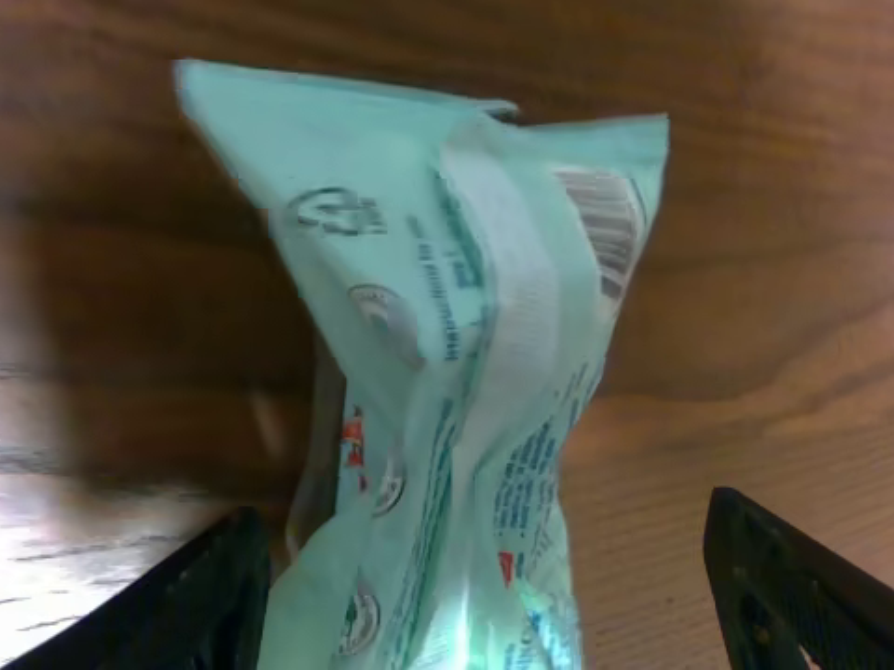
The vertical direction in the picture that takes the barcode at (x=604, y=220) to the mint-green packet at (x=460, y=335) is down.
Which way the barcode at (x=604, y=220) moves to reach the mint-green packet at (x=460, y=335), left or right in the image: left.
